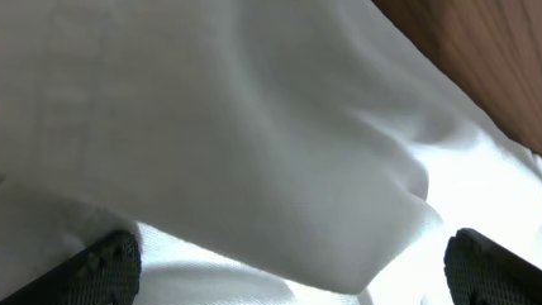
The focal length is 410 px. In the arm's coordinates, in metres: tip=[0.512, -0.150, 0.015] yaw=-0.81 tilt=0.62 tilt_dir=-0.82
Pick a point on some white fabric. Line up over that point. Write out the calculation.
White fabric: at (176, 81)
Where the gripper would land: (252, 211)
Error right in the picture ≈ -0.015 m
Error up in the picture ≈ 0.039 m
Picture right, in the arm's axes = (cos(yaw), sin(yaw)) = (cos(-0.81), sin(-0.81)) = (0.689, -0.724)
Picture up, in the arm's axes = (-sin(yaw), cos(yaw)) = (0.724, 0.689)
Move = error right * picture right + error up * picture up = -0.015 * (0.689, -0.724) + 0.039 * (0.724, 0.689) = (0.018, 0.038) m
New position = tip + move = (0.512, -0.150) + (0.018, 0.038) = (0.530, -0.112) m
Distance to move = sqrt(0.018^2 + 0.038^2) = 0.042 m
Lined up to begin with (within 0.02 m)? 0.042 >= 0.02, so no
